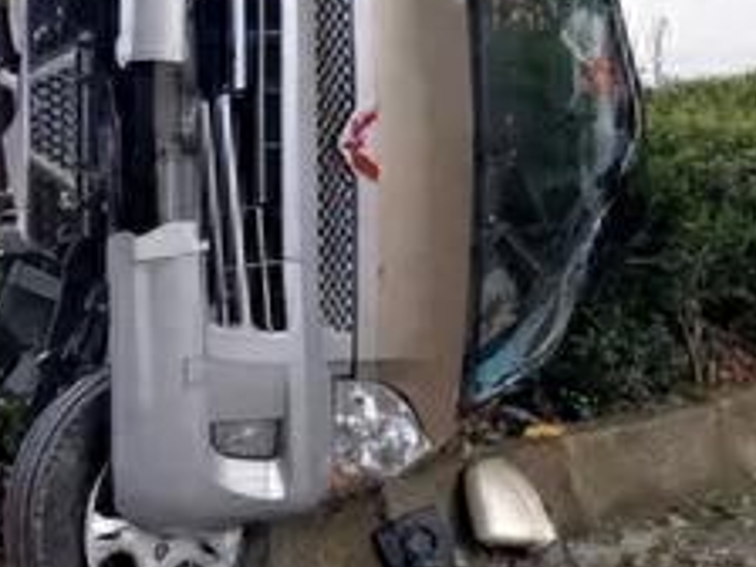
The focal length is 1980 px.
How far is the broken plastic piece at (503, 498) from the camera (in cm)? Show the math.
Edge pixels: (466, 520), (554, 520)
True span ≈ 19.2 cm
Span in the image = 554 - 466 = 88 px
Depth = focal length × true span / span in the image = 1980 × 19.2 / 88 = 432.0 cm
